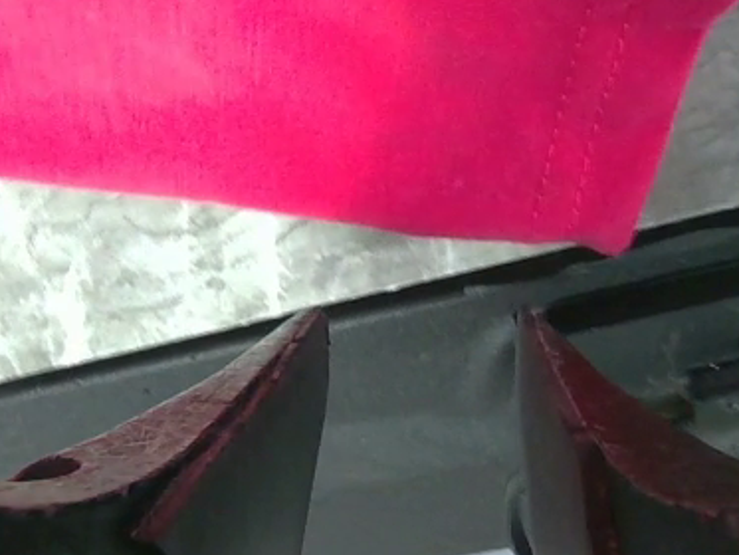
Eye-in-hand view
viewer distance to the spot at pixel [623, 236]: 15 cm
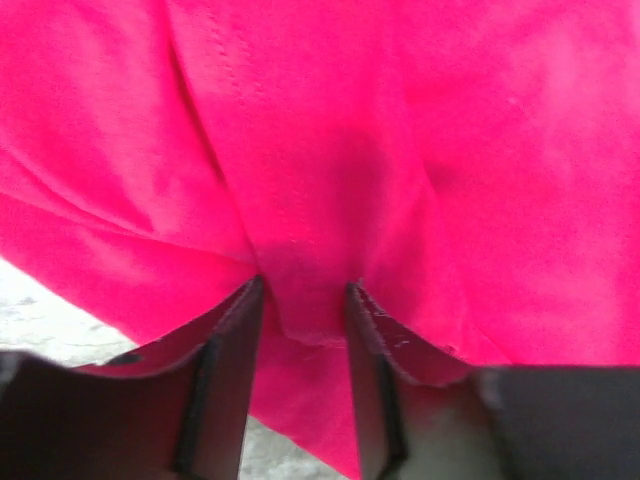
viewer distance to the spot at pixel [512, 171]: 16 cm
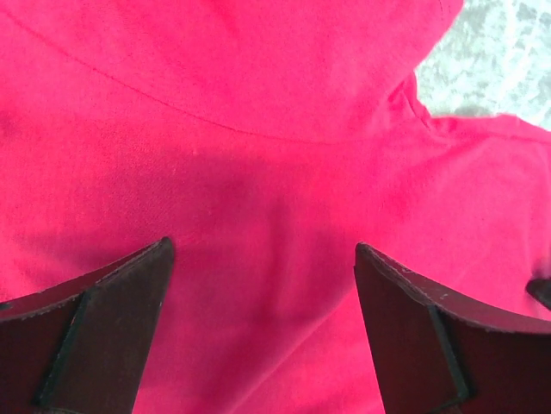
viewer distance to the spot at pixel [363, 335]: 19 cm
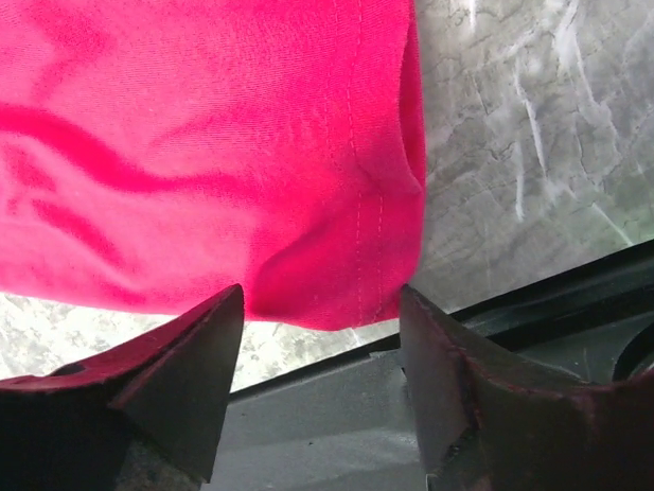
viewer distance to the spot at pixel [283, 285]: 15 cm
